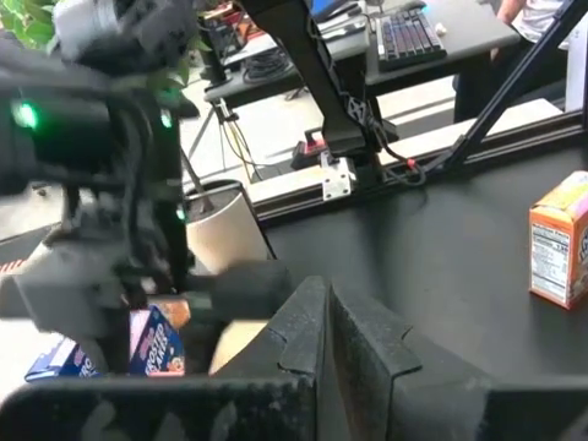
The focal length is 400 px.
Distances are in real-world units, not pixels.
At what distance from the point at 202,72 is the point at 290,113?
2.46 meters

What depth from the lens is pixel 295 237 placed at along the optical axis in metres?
0.68

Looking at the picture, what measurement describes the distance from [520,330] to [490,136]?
0.38m

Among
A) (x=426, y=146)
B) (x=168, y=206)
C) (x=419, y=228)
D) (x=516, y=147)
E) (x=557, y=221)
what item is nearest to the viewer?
(x=168, y=206)

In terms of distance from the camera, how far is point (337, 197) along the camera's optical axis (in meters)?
0.70

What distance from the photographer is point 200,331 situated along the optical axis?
0.795ft

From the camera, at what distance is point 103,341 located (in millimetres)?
254

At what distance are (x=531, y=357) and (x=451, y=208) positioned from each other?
0.849 ft

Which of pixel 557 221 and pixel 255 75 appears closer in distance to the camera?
pixel 557 221

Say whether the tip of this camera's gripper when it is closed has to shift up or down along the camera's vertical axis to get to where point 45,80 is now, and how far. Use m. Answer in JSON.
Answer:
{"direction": "up", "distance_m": 0.087}

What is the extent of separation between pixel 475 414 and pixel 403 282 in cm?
50.1

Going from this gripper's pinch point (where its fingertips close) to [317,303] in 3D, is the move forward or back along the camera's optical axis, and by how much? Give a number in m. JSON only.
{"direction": "back", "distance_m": 0.023}

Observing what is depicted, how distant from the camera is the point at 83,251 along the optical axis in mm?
211

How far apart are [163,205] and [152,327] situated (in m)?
0.18

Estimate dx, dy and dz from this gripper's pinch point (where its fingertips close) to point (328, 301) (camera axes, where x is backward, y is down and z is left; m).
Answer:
(0.018, -0.001, 0.001)

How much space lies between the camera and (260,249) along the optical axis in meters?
0.60

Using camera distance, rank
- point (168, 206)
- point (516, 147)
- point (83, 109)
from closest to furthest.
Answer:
point (83, 109)
point (168, 206)
point (516, 147)

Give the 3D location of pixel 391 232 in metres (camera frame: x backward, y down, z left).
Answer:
(-0.602, 0.018, -0.147)

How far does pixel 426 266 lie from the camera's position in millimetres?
525

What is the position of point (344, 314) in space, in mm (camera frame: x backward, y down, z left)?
(-83, 20, -11)

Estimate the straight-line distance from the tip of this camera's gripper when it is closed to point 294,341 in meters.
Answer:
0.04

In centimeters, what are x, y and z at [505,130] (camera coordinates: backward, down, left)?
(-67.5, -15.3, -35.9)

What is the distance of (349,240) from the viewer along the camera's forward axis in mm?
621

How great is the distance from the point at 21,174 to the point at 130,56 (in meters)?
0.09

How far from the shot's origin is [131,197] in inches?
9.00

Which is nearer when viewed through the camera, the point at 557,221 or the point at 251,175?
the point at 557,221

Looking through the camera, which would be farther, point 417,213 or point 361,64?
point 361,64
